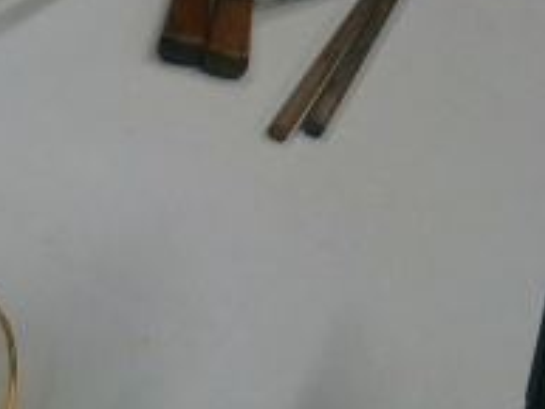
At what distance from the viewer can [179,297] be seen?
0.522 ft

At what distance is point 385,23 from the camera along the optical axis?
283 millimetres

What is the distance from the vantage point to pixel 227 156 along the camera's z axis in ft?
0.66

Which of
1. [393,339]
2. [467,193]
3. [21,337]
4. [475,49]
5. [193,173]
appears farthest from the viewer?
[475,49]

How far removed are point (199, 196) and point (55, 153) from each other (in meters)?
0.05

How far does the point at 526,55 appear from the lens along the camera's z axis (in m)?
0.29

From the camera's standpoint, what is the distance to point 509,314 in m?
0.18

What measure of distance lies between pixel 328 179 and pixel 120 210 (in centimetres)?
7.0

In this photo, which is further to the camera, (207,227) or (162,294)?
(207,227)

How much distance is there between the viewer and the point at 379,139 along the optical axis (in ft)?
0.74

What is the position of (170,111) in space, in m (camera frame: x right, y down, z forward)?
(-0.035, -0.032, 0.210)

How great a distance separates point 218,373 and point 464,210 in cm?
10.5

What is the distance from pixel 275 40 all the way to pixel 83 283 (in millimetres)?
141

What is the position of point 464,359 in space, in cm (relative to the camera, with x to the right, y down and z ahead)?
(5.0, 4.2, 16.9)

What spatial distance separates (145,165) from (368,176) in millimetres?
74

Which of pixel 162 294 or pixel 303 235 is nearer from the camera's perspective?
pixel 162 294

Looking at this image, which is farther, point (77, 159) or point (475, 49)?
point (475, 49)

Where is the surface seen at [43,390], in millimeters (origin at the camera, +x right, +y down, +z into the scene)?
(-52, 43, 132)

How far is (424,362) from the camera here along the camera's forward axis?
16.5 cm

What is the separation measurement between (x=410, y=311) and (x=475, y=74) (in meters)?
0.13

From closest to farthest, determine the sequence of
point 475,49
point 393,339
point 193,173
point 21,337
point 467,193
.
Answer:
point 21,337 < point 393,339 < point 193,173 < point 467,193 < point 475,49

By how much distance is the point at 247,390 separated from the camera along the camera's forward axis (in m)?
0.15

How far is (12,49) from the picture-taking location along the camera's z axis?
0.698 ft
